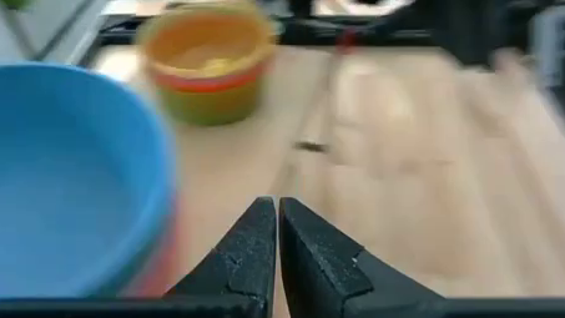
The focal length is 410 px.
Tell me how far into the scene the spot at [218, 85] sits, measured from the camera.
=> 12.4 inches or so.
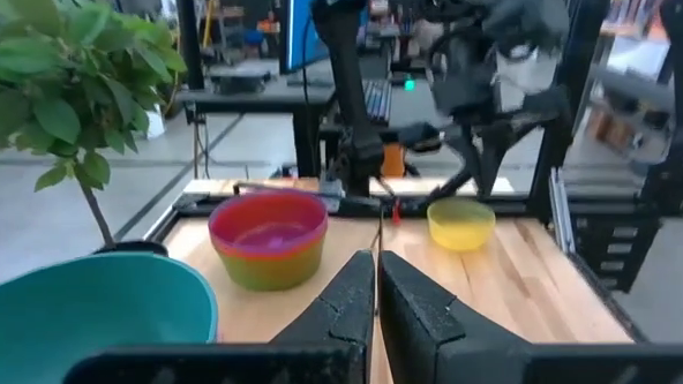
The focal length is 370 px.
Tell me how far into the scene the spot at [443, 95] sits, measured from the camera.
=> 15.5 inches or so.
